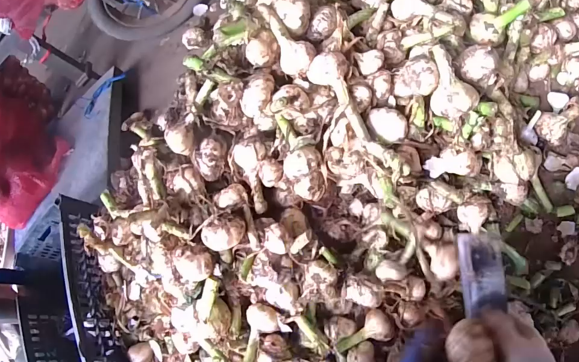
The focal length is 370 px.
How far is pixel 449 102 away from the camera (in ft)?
1.41

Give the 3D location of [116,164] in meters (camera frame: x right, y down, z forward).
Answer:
(-0.409, -0.052, 0.801)

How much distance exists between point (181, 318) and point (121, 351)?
0.20 metres

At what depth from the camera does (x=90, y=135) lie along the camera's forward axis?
2.823ft

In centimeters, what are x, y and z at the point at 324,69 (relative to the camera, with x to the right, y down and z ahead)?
(3.6, -13.8, 44.7)

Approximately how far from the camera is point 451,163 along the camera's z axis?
1.535ft

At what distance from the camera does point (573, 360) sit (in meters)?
0.39

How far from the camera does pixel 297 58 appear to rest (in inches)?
18.15

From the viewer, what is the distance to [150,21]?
97.2 cm

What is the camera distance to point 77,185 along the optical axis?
0.82 metres

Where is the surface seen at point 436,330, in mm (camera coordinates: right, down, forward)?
(144, 152, 331)

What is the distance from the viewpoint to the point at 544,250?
463 millimetres

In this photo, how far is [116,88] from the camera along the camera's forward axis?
0.92 m
